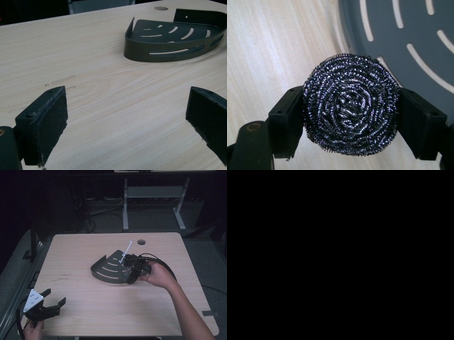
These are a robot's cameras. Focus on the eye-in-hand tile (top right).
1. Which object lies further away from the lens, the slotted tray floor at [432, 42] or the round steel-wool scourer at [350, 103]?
It's the slotted tray floor.
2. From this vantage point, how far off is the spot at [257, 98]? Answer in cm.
Close to 19.4 cm.
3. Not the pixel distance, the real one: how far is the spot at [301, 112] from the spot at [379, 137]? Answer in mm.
It comes to 40 mm.
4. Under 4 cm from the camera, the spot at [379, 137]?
No.
